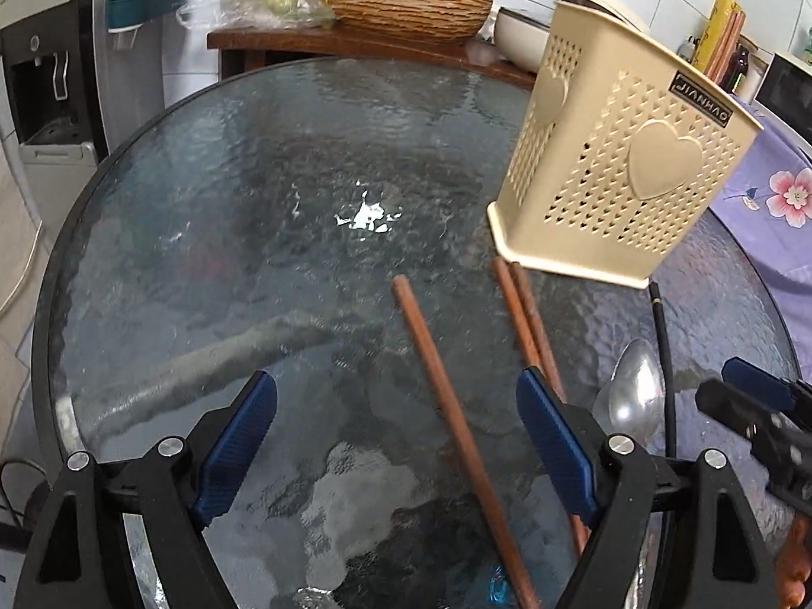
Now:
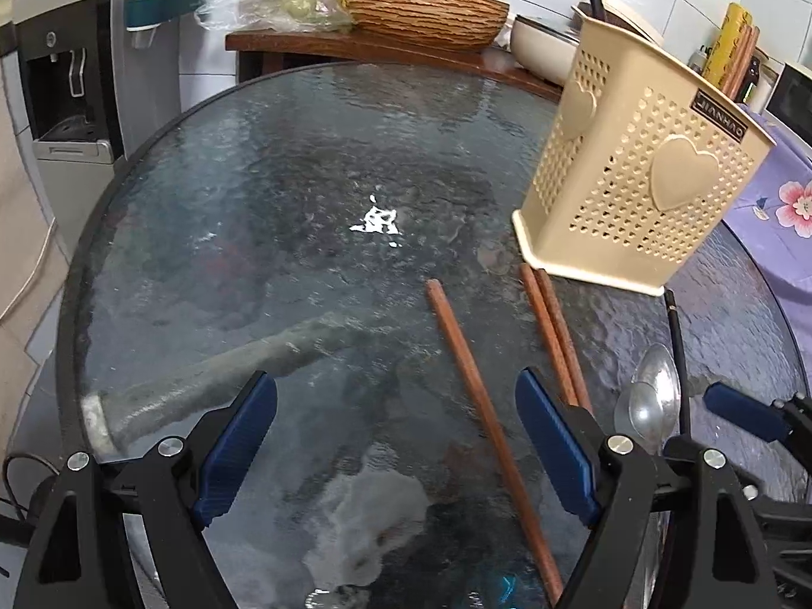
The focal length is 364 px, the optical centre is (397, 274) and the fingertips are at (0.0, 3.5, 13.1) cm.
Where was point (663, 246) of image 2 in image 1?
[646, 236]
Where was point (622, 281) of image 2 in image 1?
[603, 273]
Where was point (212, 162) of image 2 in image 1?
[185, 161]
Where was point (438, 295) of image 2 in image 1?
[405, 292]
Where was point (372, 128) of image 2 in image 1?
[347, 123]
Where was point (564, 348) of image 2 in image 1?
[539, 344]
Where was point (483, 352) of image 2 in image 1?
[453, 350]
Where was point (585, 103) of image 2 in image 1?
[557, 89]
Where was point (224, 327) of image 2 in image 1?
[190, 327]
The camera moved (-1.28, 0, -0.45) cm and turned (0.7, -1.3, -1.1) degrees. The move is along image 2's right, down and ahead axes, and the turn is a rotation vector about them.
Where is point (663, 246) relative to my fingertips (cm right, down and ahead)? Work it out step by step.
Match in image 1: (646, 236)
Lens distortion: too large to triangulate
Depth by eye ≈ 19.7 cm
Right of the camera ≈ 17.9 cm
Down from the camera ≈ -1.9 cm
From the fingertips = (right, down, depth) − fingertips = (17.9, -1.9, 19.7) − (0.0, 3.5, 13.1) = (17.9, -5.4, 6.6) cm
Between the fingers? no
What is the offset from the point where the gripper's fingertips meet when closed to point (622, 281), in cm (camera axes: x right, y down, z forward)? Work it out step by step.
Match in image 1: (603, 273)
Lens distortion: too large to triangulate
Depth by eye ≈ 22.4 cm
Right of the camera ≈ 16.0 cm
Down from the camera ≈ 0.5 cm
From the fingertips = (right, down, depth) − fingertips = (16.0, 0.5, 22.4) − (0.0, 3.5, 13.1) = (16.0, -3.0, 9.3) cm
Between the fingers? no
